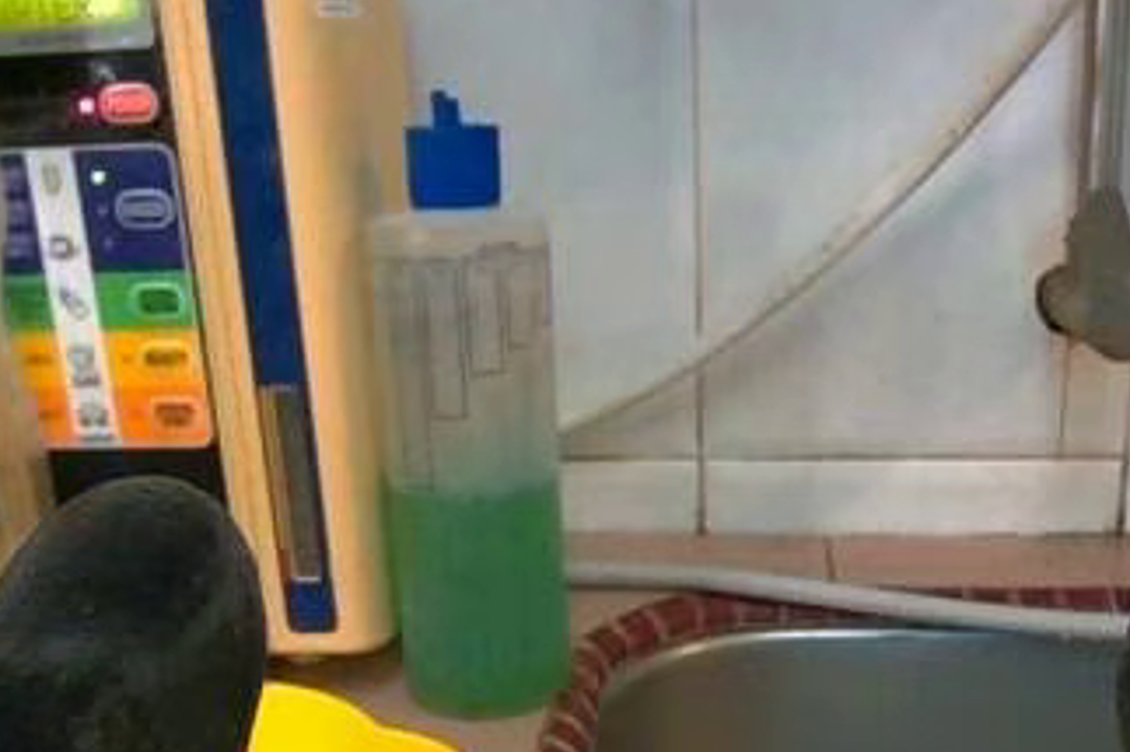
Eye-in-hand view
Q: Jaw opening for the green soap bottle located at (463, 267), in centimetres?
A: My estimate is 5.7 centimetres.
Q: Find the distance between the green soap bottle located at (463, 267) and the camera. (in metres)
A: Its depth is about 0.442 metres.
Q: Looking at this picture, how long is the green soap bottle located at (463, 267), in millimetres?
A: It comes to about 210 millimetres.
